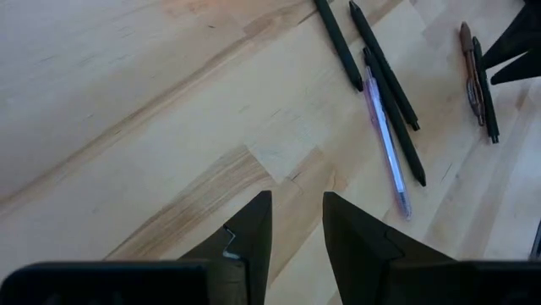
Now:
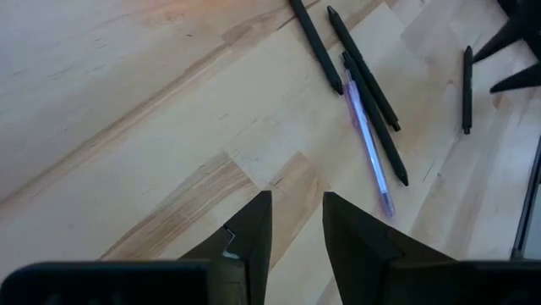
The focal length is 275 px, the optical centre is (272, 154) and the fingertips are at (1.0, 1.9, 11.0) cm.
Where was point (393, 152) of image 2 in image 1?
[411, 152]
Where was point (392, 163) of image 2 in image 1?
[410, 163]
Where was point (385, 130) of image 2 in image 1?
[403, 128]
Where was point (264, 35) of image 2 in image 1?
[285, 28]
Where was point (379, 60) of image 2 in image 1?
[399, 57]
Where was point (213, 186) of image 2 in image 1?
[231, 178]
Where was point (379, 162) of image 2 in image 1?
[397, 161]
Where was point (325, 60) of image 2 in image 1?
[346, 56]
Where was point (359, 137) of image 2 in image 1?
[378, 135]
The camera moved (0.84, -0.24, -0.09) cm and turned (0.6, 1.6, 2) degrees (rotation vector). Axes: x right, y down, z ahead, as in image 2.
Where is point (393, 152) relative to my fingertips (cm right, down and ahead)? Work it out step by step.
Same point in image 1: (411, 152)
Lens distortion: small
Without the rotation = (411, 152) rotated by (-0.6, -1.6, -2) degrees = (401, 150)
Shift in x = 401 - 393 = 8 px, too small to triangulate
Depth by eye: about 26.9 cm
Right of the camera = (x - centre x) * depth / focal length = (393 - 272) * 26.9 / 275 = 11.8 cm
Down from the camera = (y - centre y) * depth / focal length = (152 - 154) * 26.9 / 275 = -0.2 cm
Offset = (right, down, depth) - fingertips = (11.8, -0.2, 26.9) - (1.0, 1.9, 11.0) = (10.8, -2.1, 15.9) cm
Is that point where the fingertips would close? no
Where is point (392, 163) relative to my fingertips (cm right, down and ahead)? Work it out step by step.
Same point in image 1: (410, 163)
Lens distortion: small
Without the rotation = (410, 163) rotated by (-0.6, -1.6, -2) degrees = (401, 161)
Shift in x = 401 - 392 = 9 px, too small to triangulate
Depth by eye: about 27.0 cm
Right of the camera = (x - centre x) * depth / focal length = (392 - 272) * 27.0 / 275 = 11.8 cm
Down from the camera = (y - centre y) * depth / focal length = (163 - 154) * 27.0 / 275 = 0.9 cm
Offset = (right, down, depth) - fingertips = (11.8, 0.9, 27.0) - (1.0, 1.9, 11.0) = (10.8, -1.0, 16.0) cm
Is that point where the fingertips would close? no
